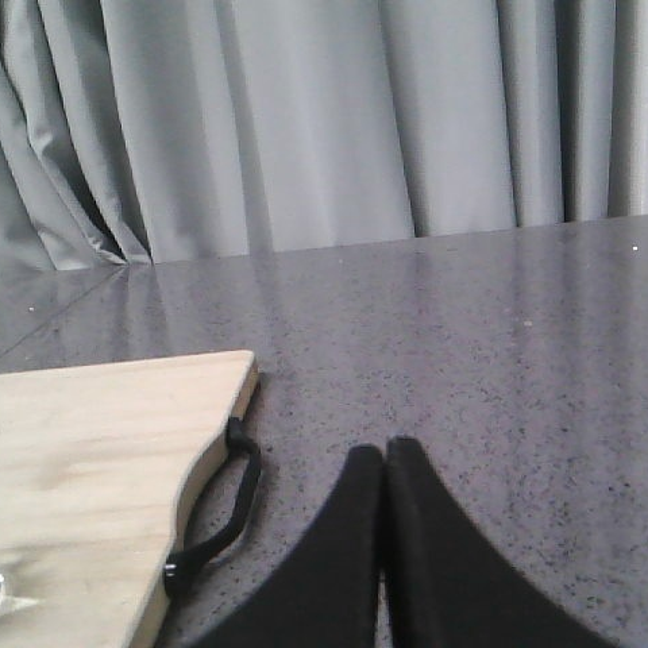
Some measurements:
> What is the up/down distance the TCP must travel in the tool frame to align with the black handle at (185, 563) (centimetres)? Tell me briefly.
9.9 cm down in the tool frame.
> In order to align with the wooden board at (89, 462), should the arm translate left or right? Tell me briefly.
Left!
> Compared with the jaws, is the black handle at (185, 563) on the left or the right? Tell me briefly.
Confirmed: left.
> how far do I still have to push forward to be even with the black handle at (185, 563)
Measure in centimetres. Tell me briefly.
Around 9.5 cm forward.
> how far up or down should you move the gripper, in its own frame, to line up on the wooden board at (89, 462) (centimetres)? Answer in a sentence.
Move 10.1 cm down.
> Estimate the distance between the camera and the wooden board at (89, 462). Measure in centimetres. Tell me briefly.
Maybe 30.5 cm.
